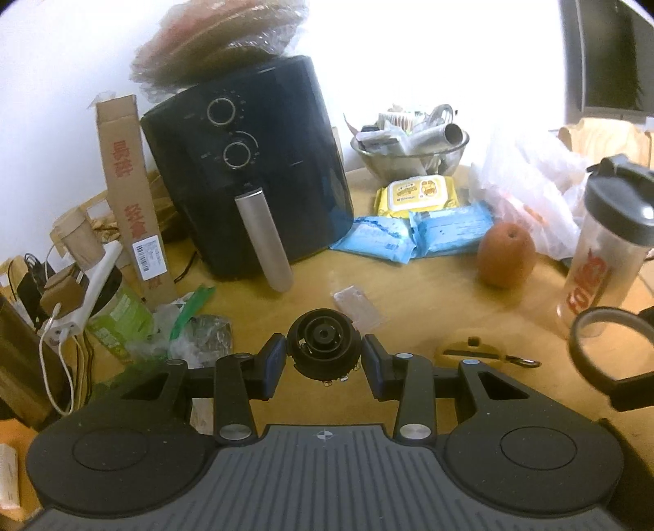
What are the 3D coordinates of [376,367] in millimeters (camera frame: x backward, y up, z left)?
(-113, -36, -20)

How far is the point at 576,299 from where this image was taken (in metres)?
0.22

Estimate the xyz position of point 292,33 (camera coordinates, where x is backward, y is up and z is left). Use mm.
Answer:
(-297, 304, 41)

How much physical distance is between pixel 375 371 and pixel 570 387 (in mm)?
259

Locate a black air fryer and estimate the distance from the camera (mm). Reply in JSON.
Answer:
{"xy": [254, 163], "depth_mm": 332}

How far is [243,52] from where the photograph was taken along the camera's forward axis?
247 mm

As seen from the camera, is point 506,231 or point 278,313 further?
point 278,313

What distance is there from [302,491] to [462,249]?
15.32 inches

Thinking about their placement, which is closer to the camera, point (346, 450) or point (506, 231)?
point (346, 450)

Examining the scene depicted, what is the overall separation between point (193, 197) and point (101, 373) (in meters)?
0.31

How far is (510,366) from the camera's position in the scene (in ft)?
0.83

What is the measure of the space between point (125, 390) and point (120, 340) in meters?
0.35

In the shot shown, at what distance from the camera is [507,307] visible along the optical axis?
1.005 ft

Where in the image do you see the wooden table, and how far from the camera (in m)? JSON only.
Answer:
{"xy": [409, 294], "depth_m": 0.358}

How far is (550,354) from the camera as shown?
247 mm

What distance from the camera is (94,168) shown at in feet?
1.93

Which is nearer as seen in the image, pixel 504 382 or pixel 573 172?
pixel 504 382

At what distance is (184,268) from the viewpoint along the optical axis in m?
0.52

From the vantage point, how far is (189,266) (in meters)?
0.51

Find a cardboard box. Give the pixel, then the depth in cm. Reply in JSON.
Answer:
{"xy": [127, 184], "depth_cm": 32.1}
